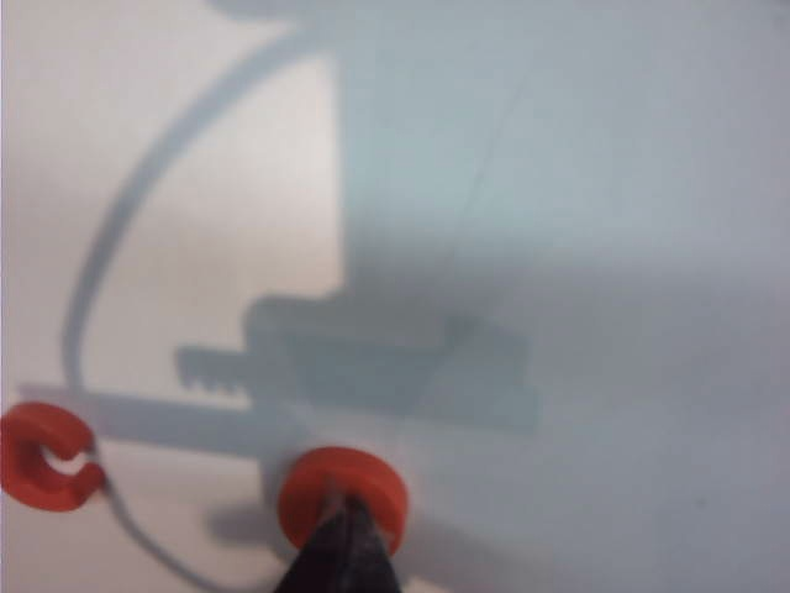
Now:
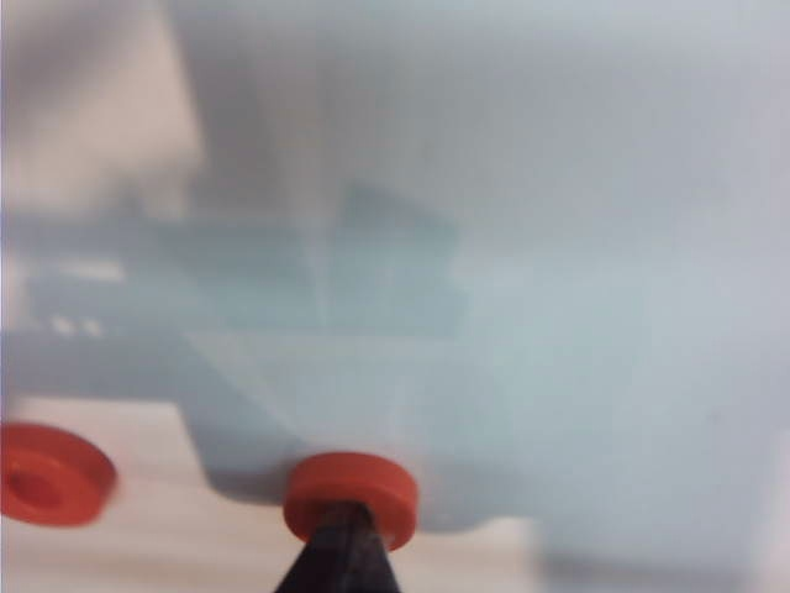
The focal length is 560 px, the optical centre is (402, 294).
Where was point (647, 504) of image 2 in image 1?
out of view
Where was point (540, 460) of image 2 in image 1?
out of view
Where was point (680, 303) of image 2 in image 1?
out of view
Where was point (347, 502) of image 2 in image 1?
on the gripper
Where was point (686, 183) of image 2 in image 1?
out of view
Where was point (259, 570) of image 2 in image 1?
out of view
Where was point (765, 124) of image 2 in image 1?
out of view
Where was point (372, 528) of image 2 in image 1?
on the gripper
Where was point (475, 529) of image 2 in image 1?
out of view
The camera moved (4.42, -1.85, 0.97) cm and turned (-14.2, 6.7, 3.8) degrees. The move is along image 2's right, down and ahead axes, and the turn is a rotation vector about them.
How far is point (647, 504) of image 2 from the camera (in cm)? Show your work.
Match in image 1: out of view, so can't triangulate
Depth by eye ~ 10.2 cm
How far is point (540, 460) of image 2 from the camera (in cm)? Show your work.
Match in image 1: out of view, so can't triangulate
Depth by eye ~ 9.5 cm
